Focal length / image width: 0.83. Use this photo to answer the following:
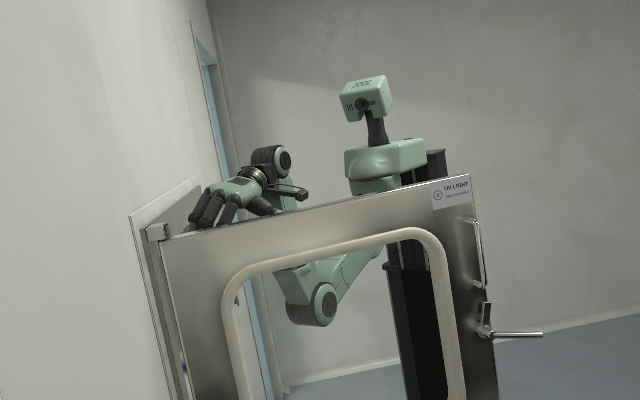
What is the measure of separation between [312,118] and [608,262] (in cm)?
220.6

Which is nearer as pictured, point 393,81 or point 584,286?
point 393,81

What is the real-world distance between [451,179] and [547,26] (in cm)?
285.9

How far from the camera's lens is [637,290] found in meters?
3.620

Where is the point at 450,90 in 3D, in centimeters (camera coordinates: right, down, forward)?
(81.5, -68.3, 332.5)

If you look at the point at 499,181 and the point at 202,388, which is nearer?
the point at 202,388

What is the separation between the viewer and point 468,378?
3.278 ft

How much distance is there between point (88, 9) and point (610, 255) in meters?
3.663

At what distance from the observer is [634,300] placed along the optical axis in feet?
11.901

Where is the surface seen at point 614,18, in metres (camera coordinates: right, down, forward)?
(1.859, -1.146, 3.363)

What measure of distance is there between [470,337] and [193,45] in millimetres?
1562

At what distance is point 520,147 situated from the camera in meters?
3.414

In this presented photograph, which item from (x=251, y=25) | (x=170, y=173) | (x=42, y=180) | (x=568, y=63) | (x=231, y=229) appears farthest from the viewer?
(x=568, y=63)

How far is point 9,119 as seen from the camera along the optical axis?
1.572 ft

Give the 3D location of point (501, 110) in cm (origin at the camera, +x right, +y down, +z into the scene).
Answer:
(114.9, -56.6, 337.1)

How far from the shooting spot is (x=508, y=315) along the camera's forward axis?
3.555 m

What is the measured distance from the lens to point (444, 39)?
3.281m

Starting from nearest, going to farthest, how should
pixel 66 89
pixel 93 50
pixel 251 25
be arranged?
pixel 66 89, pixel 93 50, pixel 251 25

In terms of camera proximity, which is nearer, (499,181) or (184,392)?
(184,392)

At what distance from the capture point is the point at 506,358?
3302 millimetres

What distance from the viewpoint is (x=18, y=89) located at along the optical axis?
508mm

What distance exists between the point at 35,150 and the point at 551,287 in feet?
11.811

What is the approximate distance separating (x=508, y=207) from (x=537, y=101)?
0.697m
